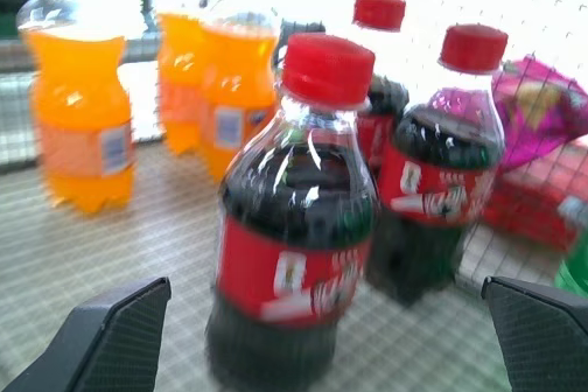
Looking at the bottle @ [445, 146], how wide is it (cm)? Answer in JSON.
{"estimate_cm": 6.0}

How far does the bottle @ [445, 146] extend at its longest (cm)? Answer in JSON.
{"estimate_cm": 15.9}

